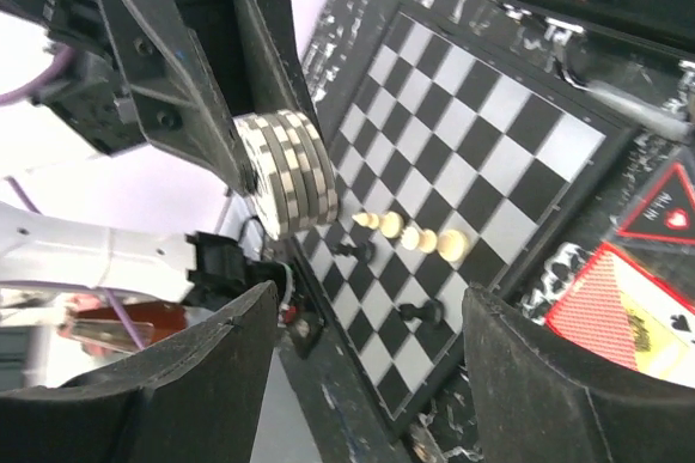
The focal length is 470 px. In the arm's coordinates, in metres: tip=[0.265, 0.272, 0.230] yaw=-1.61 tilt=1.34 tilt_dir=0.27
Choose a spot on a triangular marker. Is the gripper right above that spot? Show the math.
Triangular marker: at (674, 215)
Spot straight below the gripper: (639, 334)
Offset right in the picture ≈ 0.026 m
Offset up in the picture ≈ 0.065 m
Picture right, in the arm's axes = (cos(yaw), sin(yaw)) = (cos(-1.61), sin(-1.61)) = (-0.039, -0.999)
Picture up, in the arm's axes = (-sin(yaw), cos(yaw)) = (0.999, -0.039)
Move = offset right * picture right + offset up * picture up = 0.026 * (-0.039, -0.999) + 0.065 * (0.999, -0.039) = (0.064, -0.029) m
Target = tip + move = (0.265, 0.272) + (0.064, -0.029) = (0.329, 0.243) m
Length of the move = sqrt(0.064^2 + (-0.029)^2) = 0.070 m
Lined up (within 0.02 m)? 0.070 >= 0.02, so no
